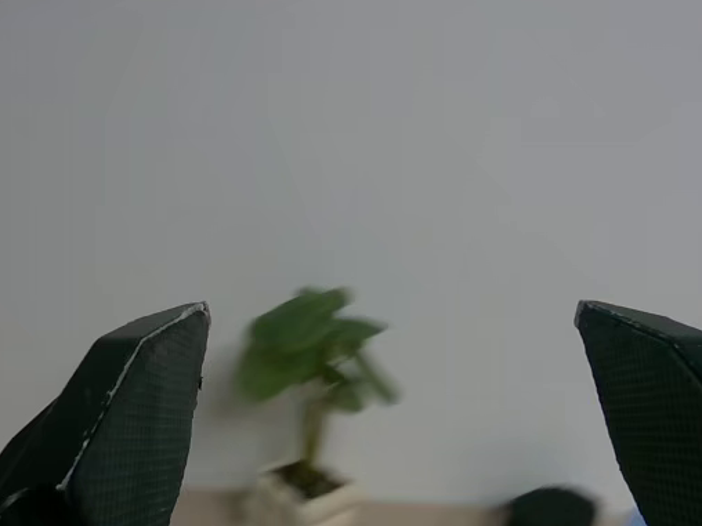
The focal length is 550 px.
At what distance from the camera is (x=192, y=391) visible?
0.096 metres

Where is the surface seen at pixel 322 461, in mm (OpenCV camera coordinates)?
(-34, 237, 644)

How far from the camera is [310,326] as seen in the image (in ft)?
1.646

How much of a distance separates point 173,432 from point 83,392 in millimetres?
22

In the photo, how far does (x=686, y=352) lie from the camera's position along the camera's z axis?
0.073m

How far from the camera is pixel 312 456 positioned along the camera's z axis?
554mm

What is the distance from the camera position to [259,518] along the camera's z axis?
0.535m

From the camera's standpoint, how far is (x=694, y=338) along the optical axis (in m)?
0.075

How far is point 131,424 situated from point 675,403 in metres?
0.072

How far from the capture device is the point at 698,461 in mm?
69

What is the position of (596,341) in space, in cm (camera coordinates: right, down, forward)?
(4.4, 1.4, 9.8)

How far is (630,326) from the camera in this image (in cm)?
8.6

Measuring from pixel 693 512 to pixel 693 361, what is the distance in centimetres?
2.0

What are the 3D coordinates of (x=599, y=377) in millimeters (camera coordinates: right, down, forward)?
(45, 21, 98)

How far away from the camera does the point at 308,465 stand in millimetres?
555

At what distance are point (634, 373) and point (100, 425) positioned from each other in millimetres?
76
